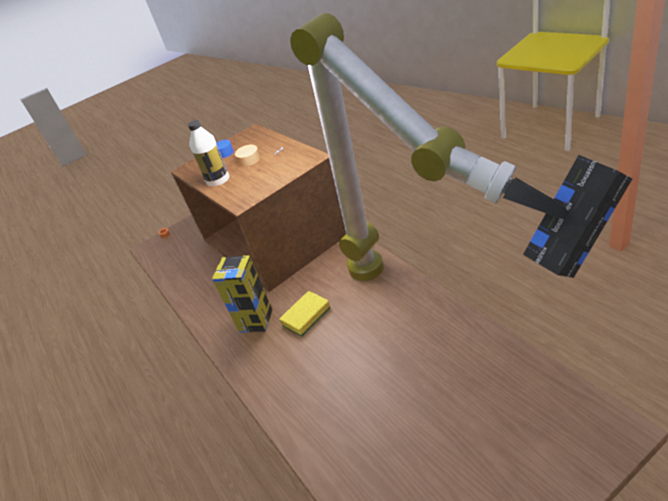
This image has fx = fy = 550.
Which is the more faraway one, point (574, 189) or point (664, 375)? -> point (664, 375)
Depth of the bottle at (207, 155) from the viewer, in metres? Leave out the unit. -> 1.39
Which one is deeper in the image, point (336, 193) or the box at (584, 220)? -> point (336, 193)
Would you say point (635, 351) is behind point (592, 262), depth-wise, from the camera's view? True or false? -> false
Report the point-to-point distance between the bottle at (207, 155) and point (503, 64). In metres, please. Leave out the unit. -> 2.09
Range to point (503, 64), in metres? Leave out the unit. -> 2.92
